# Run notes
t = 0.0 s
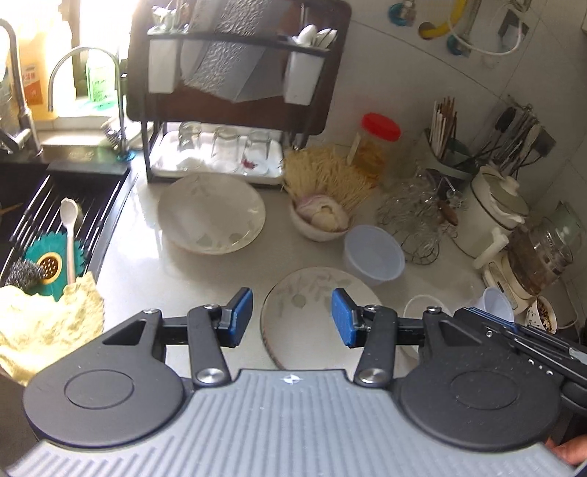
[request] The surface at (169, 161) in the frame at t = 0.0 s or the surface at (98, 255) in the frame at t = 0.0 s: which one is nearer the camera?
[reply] surface at (98, 255) in the frame at t = 0.0 s
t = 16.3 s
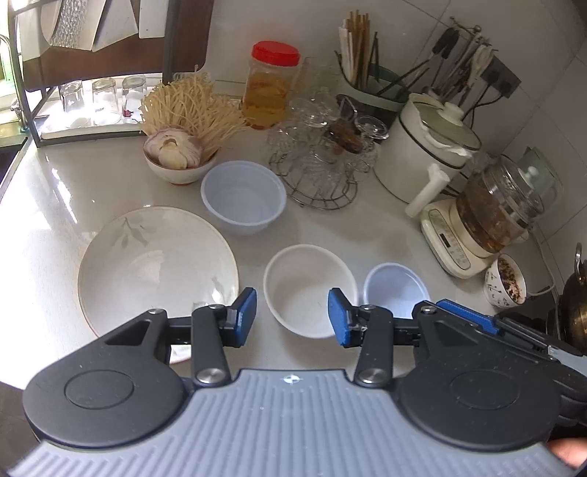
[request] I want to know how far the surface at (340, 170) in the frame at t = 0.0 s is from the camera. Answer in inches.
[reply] 18.7
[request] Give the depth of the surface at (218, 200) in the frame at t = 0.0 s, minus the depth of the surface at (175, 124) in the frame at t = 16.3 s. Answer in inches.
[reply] 6.0
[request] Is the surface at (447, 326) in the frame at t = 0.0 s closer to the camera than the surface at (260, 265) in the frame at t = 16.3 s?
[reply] yes
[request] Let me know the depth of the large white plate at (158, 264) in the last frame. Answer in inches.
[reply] 12.2
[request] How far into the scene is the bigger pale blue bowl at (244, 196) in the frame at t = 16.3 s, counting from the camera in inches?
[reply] 16.7
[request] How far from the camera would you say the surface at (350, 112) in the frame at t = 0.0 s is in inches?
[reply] 23.1
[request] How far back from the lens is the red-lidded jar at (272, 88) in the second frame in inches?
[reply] 18.8
